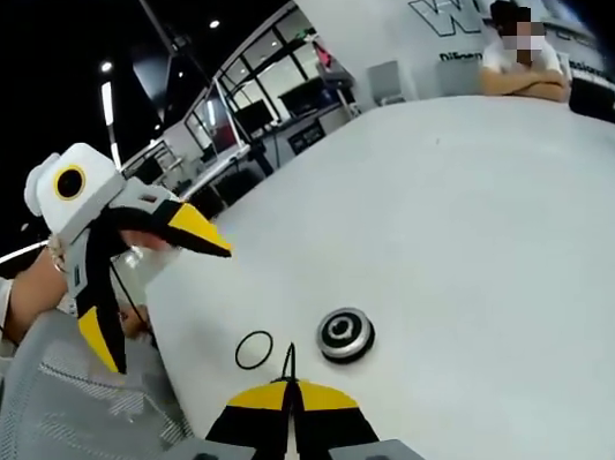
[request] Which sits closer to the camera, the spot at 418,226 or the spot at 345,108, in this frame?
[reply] The spot at 418,226
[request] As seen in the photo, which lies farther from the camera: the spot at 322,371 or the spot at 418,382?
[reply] The spot at 322,371
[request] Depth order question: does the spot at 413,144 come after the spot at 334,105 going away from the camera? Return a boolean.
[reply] False
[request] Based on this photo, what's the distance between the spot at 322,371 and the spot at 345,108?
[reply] 265.2 centimetres
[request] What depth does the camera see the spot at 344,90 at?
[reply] 229.4 centimetres
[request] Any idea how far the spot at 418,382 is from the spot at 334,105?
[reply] 262.8 centimetres
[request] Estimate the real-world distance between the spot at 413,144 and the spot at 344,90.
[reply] 227.1 centimetres
